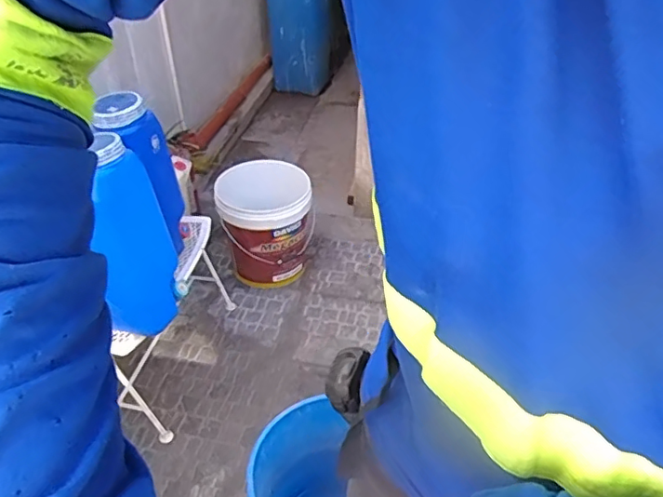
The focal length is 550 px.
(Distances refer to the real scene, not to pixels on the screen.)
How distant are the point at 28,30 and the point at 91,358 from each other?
0.112 metres

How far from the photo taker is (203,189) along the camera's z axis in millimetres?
2543

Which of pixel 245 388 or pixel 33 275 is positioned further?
pixel 245 388

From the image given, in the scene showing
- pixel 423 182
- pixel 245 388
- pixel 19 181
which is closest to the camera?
pixel 19 181

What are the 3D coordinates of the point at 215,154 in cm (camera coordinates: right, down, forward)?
(-55.5, -44.2, 266.4)

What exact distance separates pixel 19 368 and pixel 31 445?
24 mm

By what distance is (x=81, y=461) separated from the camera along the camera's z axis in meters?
0.165

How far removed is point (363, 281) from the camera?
2.003 metres

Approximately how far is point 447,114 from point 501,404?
0.131 metres

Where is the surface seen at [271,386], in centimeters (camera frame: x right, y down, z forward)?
(-17.3, 40.6, 159.1)

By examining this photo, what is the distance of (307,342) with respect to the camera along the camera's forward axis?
1739 mm

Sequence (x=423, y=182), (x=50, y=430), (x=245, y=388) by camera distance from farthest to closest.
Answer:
(x=245, y=388) > (x=423, y=182) > (x=50, y=430)

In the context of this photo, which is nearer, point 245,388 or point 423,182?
point 423,182

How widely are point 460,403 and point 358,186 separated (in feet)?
7.074

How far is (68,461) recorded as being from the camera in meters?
0.162

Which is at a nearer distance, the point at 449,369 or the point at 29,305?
the point at 29,305

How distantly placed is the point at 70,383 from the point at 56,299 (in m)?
0.029

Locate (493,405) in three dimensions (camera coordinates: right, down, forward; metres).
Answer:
(0.072, 0.071, 0.245)

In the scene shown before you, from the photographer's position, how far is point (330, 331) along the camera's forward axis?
1777 millimetres

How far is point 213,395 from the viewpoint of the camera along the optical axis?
1561mm

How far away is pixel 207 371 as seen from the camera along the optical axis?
5.349 feet

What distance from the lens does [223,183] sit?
178.5 centimetres

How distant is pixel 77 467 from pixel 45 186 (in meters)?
0.095
